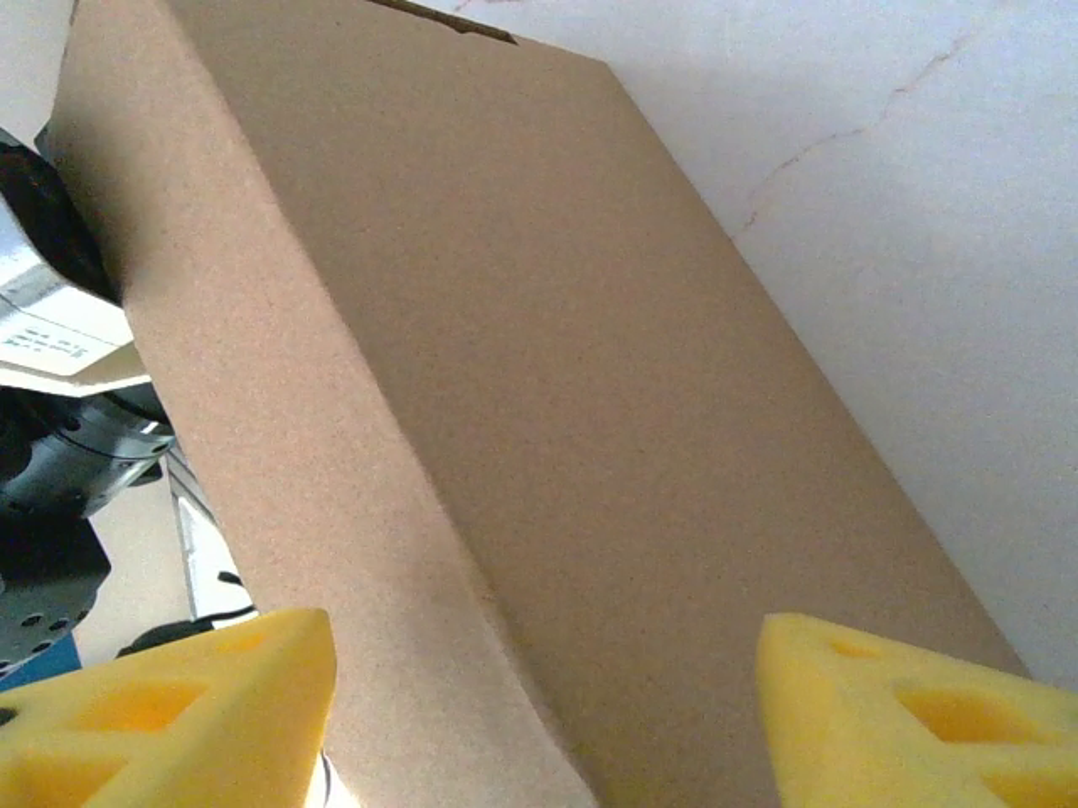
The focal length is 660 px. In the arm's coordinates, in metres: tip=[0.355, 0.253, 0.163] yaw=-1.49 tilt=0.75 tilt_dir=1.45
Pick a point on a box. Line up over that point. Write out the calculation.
Box: at (556, 388)
Going straight down, the gripper lands at: (562, 628)
Gap right in the picture ≈ -0.027 m
Gap up in the picture ≈ 0.024 m
Picture right, in the arm's axes = (cos(yaw), sin(yaw)) = (cos(-1.49), sin(-1.49)) = (0.081, -0.997)
Picture up, in the arm's axes = (-sin(yaw), cos(yaw)) = (0.997, 0.081)
Move = gap right × picture right + gap up × picture up = -0.027 × (0.081, -0.997) + 0.024 × (0.997, 0.081) = (0.022, 0.029) m
Target = tip + move = (0.355, 0.253) + (0.022, 0.029) = (0.377, 0.282) m
Distance to move = √(0.022² + 0.029²) = 0.036 m
Lined up to begin with (within 0.02 m)? 0.036 ≥ 0.02, so no
